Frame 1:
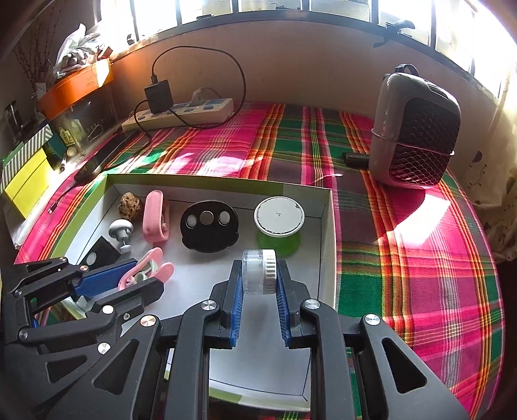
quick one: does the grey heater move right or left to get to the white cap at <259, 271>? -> Left.
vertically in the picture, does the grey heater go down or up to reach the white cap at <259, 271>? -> Down.
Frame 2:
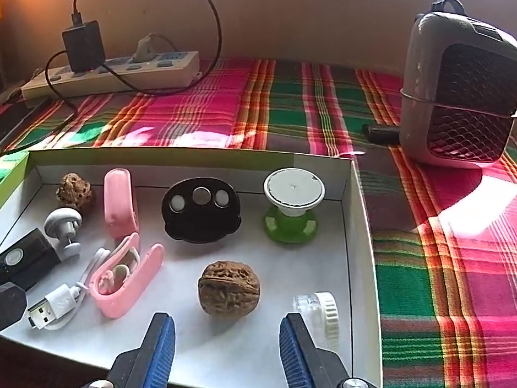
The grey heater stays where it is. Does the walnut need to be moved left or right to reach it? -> Right.
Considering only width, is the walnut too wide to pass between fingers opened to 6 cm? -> Nope.
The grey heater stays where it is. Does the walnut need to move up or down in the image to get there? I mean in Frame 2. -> Up.
